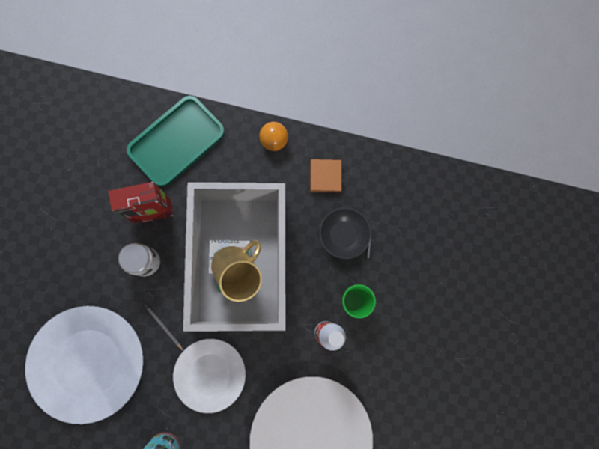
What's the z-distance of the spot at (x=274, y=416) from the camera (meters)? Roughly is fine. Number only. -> 1.03
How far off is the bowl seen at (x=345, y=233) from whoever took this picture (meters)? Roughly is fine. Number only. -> 1.10
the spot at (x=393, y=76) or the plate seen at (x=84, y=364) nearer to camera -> plate seen at (x=84, y=364)
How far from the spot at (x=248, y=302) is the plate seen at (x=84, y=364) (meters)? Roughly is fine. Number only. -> 0.37
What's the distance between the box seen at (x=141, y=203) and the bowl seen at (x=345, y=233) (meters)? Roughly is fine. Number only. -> 0.46
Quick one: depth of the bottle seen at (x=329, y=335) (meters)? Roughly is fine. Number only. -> 0.92
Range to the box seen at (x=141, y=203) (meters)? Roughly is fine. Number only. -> 0.91
